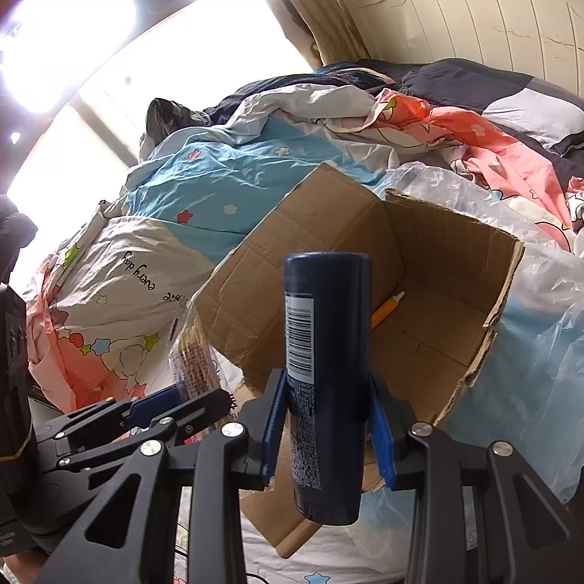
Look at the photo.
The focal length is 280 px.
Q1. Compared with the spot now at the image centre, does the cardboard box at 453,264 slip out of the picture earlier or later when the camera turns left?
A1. earlier

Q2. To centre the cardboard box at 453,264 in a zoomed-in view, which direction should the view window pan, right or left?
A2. right

